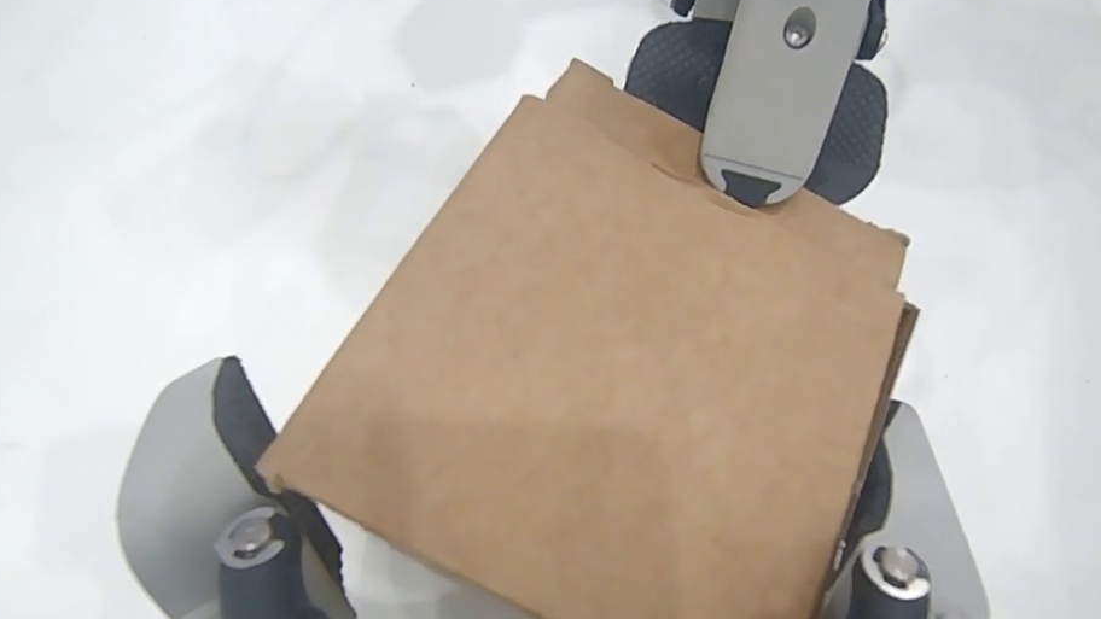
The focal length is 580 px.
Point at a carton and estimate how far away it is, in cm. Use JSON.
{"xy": [595, 408], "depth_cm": 9.2}
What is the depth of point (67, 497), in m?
0.142
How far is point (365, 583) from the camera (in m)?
0.147
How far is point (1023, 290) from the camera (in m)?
0.220
